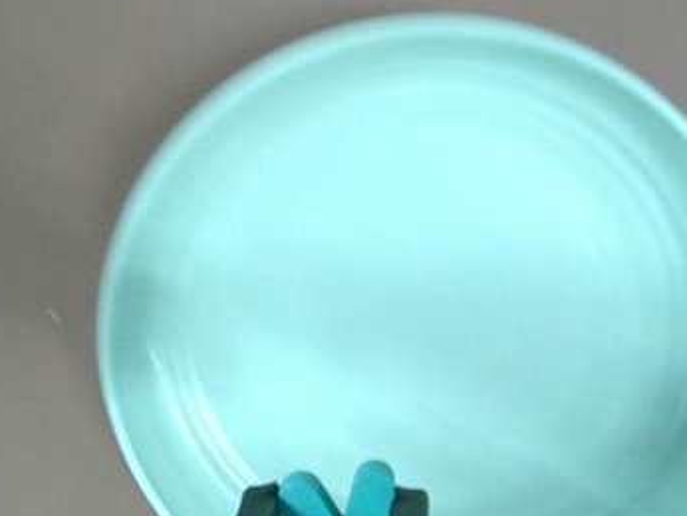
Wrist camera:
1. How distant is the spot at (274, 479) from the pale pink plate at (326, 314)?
not visible
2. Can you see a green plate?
yes
